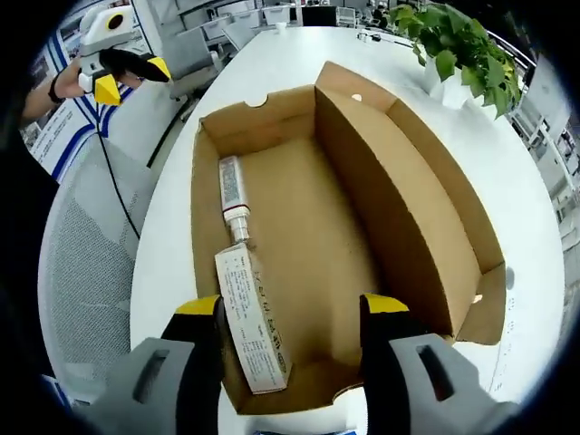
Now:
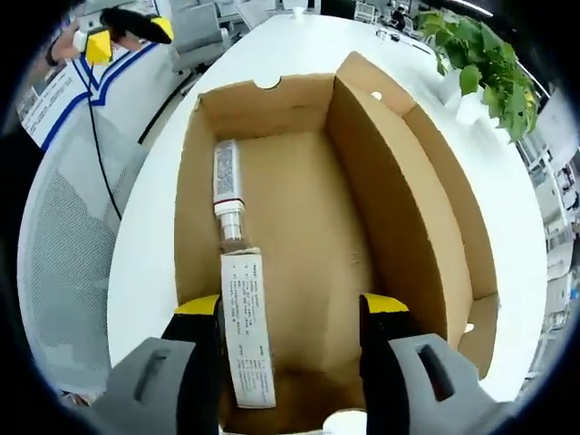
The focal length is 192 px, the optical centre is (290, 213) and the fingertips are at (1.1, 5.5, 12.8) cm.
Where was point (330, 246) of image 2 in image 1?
[330, 243]
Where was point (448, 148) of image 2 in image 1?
[433, 135]
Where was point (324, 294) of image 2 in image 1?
[328, 288]
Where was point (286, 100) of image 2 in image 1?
[276, 114]
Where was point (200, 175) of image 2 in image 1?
[209, 188]
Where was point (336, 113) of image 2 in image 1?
[322, 120]
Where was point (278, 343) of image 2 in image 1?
[286, 334]
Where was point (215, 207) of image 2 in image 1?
[224, 214]
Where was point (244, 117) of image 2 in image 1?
[241, 134]
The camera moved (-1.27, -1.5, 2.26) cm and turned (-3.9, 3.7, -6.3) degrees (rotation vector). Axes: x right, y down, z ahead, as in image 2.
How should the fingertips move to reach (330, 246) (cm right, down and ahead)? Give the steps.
Match in image 1: (330, 243)
Lens distortion: small
With the camera's turn undone = (330, 243) rotated by (3.9, -3.7, 6.3) degrees = (314, 233)
Disparity in x = 314 - 330 = -16 px
Pixels from centre = 314 - 290 = 24 px
Depth = (focal length · move right - pixels from centre · move ahead) / disparity = (192 · (-1.27) - 24 · 2.26) / (-16) = (-243.84 - 54.24) / (-16) = -298.08 / (-16) = 18.6 cm
Right of the camera = (x - centre x) · depth / focal length = (330 - 290) · 18.6 / 192 = 3.9 cm
Down from the camera = (y - centre y) · depth / focal length = (246 - 213) · 18.6 / 192 = 3.2 cm
Offset = (right, down, depth) - fingertips = (3.9, 3.2, 18.6) - (1.1, 5.5, 12.8) = (2.8, -2.3, 5.8) cm
If I closed now, would that point be between the fingertips? no
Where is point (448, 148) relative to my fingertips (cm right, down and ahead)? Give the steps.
Match in image 1: (433, 135)
Lens distortion: too large to triangulate
Depth by eye ≈ 18.0 cm
Right of the camera ≈ 21.1 cm
Down from the camera ≈ -8.8 cm
Offset = (right, down, depth) - fingertips = (21.1, -8.8, 18.0) - (1.1, 5.5, 12.8) = (20.0, -14.3, 5.2) cm
If I closed now, would that point be between the fingertips? no
